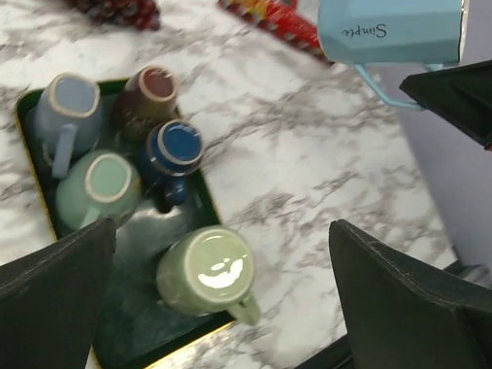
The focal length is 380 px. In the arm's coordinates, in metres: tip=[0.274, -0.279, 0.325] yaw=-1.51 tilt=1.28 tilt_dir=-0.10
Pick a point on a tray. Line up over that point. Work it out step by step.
Tray: at (141, 331)
Spot straight below the gripper: (97, 289)
Offset right in the image ≈ 0.051 m
Offset up in the image ≈ -0.042 m
Image right, in the arm's axes = (cos(yaw), sin(yaw)) = (cos(-1.51), sin(-1.51)) = (0.061, -0.998)
Image up, in the arm's axes = (-sin(yaw), cos(yaw)) = (0.998, 0.061)
Move = offset right × image right + offset up × image up = 0.051 × (0.061, -0.998) + (-0.042) × (0.998, 0.061) = (-0.039, -0.053) m
Target = tip + move = (0.274, -0.279) + (-0.039, -0.053) = (0.235, -0.332) m
Length of the move = √((-0.039)² + (-0.053)²) = 0.066 m
Lined up to begin with (within 0.02 m)? 0.066 ≥ 0.02, so no
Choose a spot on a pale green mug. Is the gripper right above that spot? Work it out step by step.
Pale green mug: at (100, 188)
Spot straight below the gripper: (97, 289)
Offset right in the image ≈ -0.019 m
Offset up in the image ≈ 0.087 m
Image right, in the arm's axes = (cos(yaw), sin(yaw)) = (cos(-1.51), sin(-1.51)) = (0.061, -0.998)
Image up, in the arm's axes = (-sin(yaw), cos(yaw)) = (0.998, 0.061)
Move = offset right × image right + offset up × image up = -0.019 × (0.061, -0.998) + 0.087 × (0.998, 0.061) = (0.086, 0.024) m
Target = tip + move = (0.274, -0.279) + (0.086, 0.024) = (0.360, -0.255) m
Length of the move = √(0.086² + 0.024²) = 0.089 m
Lined up (within 0.02 m)? 0.089 ≥ 0.02, so no
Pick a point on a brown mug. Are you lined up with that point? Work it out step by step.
Brown mug: at (145, 104)
Spot straight below the gripper: (97, 289)
Offset right in the image ≈ 0.012 m
Offset up in the image ≈ 0.181 m
Image right, in the arm's axes = (cos(yaw), sin(yaw)) = (cos(-1.51), sin(-1.51)) = (0.061, -0.998)
Image up, in the arm's axes = (-sin(yaw), cos(yaw)) = (0.998, 0.061)
Move = offset right × image right + offset up × image up = 0.012 × (0.061, -0.998) + 0.181 × (0.998, 0.061) = (0.181, -0.001) m
Target = tip + move = (0.274, -0.279) + (0.181, -0.001) = (0.455, -0.280) m
Length of the move = √(0.181² + (-0.001)²) = 0.181 m
Lined up (within 0.02 m)? 0.181 ≥ 0.02, so no
